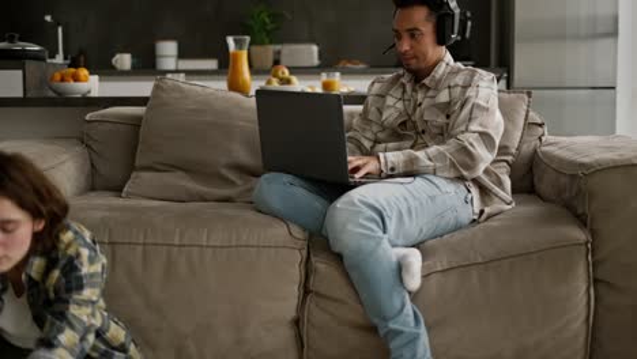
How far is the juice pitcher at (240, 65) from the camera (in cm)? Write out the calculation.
Opposite edges: (238, 35), (239, 93)
Real span ≈ 20.6 cm
Span in pixels = √((239 − 238)² + (93 − 35)²) = 58 px
Focal length ≈ 970 px
Distance = focal length × real span ÷ span in pixels = 970 × 20.6 ÷ 58 = 344.5 cm
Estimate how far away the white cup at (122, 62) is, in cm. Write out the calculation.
Opposite edges: (111, 61), (132, 61)
Real span ≈ 13.0 cm
Span in pixels = 132 − 111 = 21 px
Distance = focal length × real span ÷ span in pixels = 970 × 13.0 ÷ 21 = 600.5 cm
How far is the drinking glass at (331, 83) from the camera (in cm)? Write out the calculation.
Opposite edges: (330, 71), (330, 92)
Real span ≈ 7.5 cm
Span in pixels = 92 − 71 = 21 px
Distance = focal length × real span ÷ span in pixels = 970 × 7.5 ÷ 21 = 346.4 cm
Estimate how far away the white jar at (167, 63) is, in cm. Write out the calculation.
Opposite edges: (155, 63), (177, 63)
Real span ≈ 13.6 cm
Span in pixels = 177 − 155 = 22 px
Distance = focal length × real span ÷ span in pixels = 970 × 13.6 ÷ 22 = 599.6 cm
